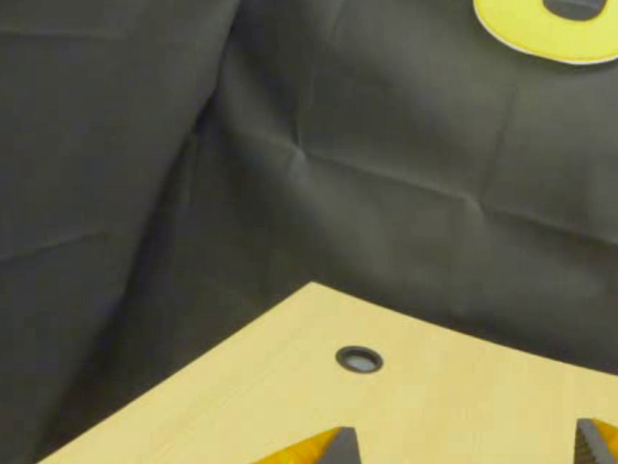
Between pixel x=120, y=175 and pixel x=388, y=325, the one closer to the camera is pixel x=388, y=325.
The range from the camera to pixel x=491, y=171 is 27.7 in.
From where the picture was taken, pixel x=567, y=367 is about 23.0 in away.
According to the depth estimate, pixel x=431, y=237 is 30.6 in from the camera.
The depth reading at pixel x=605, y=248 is 24.8 in.
